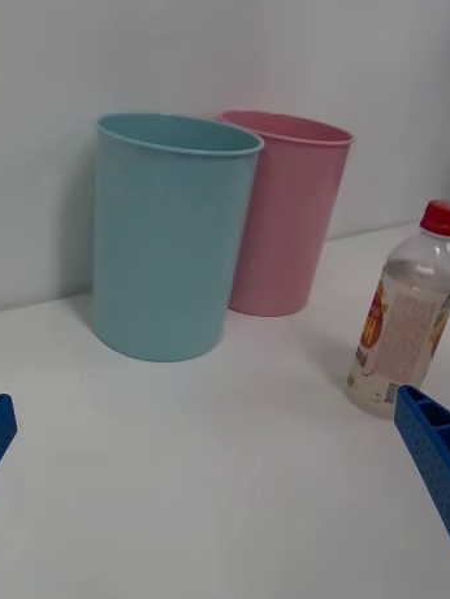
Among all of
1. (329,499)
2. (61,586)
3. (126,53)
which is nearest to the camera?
(61,586)

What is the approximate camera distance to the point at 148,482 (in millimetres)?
361

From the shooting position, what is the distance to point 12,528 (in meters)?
0.314

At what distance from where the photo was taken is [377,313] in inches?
17.07

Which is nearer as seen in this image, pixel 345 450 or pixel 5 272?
pixel 345 450

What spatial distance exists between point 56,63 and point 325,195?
0.992 ft

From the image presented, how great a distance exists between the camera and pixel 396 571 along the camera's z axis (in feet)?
1.086

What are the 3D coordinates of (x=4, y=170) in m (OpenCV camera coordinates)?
(-0.212, -0.124, 0.476)

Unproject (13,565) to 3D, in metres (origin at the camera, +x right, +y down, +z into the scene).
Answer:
(-0.119, 0.150, 0.294)

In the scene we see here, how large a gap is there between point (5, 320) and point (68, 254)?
0.321 feet

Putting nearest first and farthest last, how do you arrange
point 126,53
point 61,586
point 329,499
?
point 61,586 < point 329,499 < point 126,53

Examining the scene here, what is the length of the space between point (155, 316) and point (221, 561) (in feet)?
0.714

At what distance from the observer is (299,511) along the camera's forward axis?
1.180ft

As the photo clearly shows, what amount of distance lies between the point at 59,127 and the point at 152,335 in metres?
0.225

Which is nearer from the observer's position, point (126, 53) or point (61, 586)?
point (61, 586)

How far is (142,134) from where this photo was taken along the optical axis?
52.8 cm

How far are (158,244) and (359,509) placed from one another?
255 millimetres

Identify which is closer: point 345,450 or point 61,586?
point 61,586

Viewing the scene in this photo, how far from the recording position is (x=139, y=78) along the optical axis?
1.701 feet

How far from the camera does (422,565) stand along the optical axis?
33.8 centimetres

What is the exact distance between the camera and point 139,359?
1.606 feet

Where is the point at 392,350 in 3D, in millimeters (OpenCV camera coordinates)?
(139, 42, 435)

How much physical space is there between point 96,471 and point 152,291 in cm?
16.1
